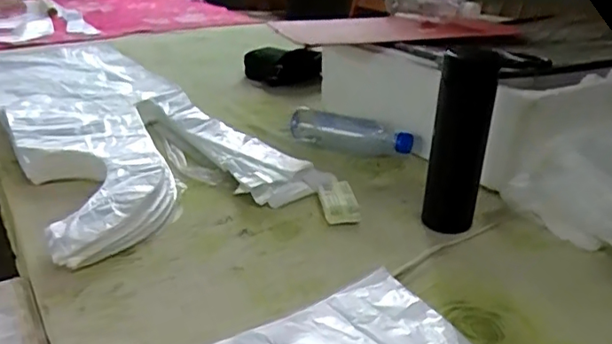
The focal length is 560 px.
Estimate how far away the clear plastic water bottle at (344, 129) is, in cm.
95.5
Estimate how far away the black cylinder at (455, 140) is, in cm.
67.6
